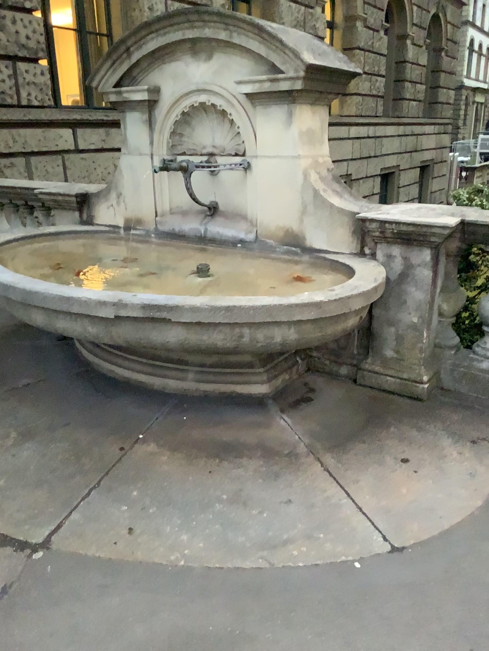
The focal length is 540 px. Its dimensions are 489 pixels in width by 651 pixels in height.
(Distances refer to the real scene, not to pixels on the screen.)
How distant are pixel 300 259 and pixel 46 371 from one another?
1.83 metres

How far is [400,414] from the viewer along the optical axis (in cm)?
304

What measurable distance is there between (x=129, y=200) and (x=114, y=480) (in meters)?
2.40

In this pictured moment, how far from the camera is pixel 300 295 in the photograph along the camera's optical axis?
8.23 ft

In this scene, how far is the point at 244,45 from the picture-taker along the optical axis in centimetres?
322

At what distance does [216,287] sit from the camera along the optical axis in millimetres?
3109

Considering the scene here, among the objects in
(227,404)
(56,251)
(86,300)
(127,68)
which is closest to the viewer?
(86,300)

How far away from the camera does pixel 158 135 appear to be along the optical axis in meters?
3.87

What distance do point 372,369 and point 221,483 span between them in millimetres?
1313

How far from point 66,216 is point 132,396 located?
2083 millimetres

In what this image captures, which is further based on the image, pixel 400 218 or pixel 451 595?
pixel 400 218

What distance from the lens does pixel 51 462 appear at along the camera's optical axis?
8.54 ft

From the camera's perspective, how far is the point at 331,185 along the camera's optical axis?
131 inches

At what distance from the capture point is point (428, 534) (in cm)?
213

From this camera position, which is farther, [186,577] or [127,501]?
[127,501]

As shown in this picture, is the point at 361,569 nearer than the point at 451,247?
Yes

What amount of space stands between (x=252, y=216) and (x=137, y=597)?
245 cm

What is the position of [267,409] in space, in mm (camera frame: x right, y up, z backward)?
(137, -520, -3082)

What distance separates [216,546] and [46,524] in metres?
0.71

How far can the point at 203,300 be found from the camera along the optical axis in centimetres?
249

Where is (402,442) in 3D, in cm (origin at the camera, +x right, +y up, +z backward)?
(81, -63, -276)

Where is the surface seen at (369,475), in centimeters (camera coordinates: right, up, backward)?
(58, -73, -249)

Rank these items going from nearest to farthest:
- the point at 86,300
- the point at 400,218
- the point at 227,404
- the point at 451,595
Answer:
the point at 451,595 < the point at 86,300 < the point at 400,218 < the point at 227,404
